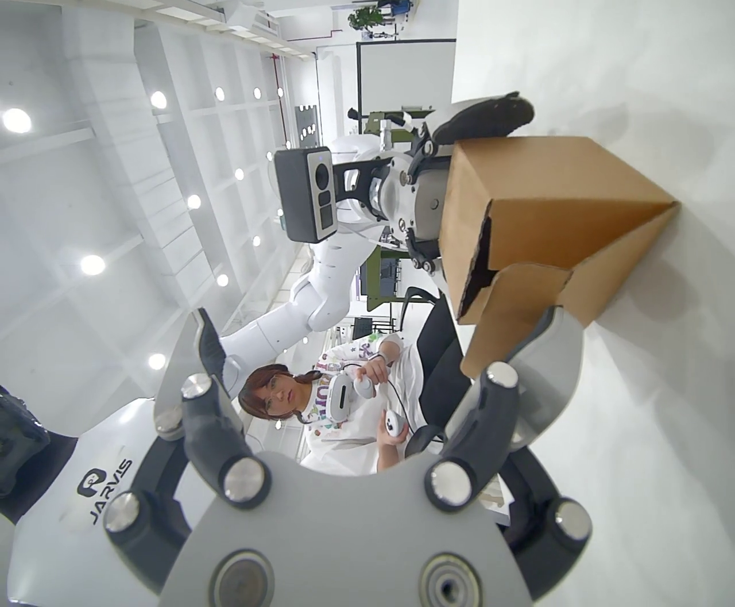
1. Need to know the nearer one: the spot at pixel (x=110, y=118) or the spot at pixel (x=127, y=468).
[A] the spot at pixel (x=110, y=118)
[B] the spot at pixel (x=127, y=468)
B
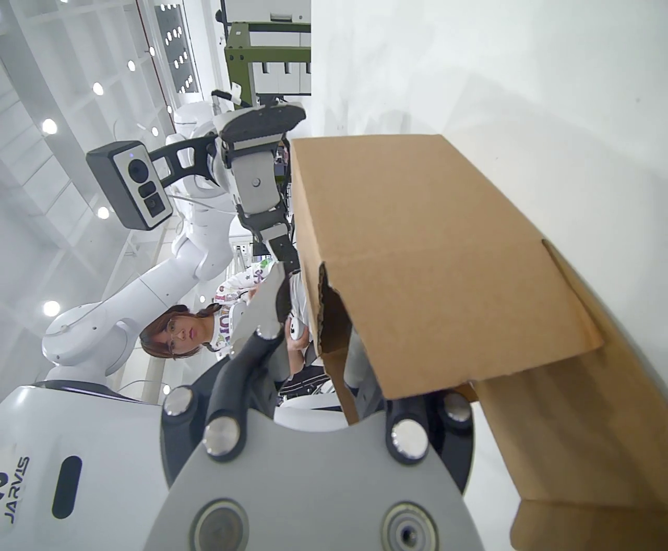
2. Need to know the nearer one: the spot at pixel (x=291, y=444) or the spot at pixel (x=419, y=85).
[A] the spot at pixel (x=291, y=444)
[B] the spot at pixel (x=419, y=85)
A
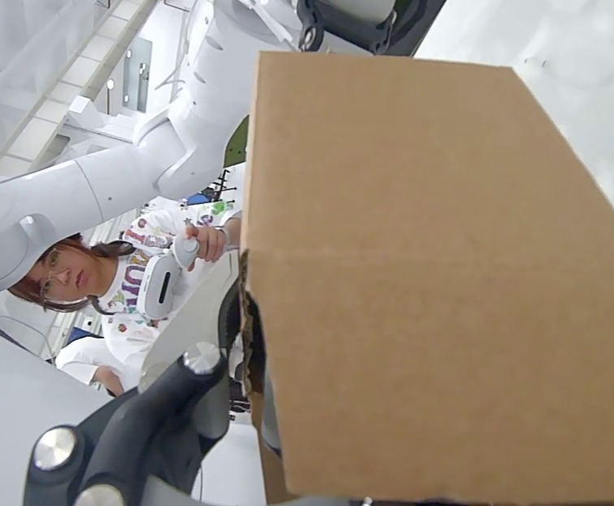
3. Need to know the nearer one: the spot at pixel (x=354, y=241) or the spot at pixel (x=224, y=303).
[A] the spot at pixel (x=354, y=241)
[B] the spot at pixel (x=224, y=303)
A
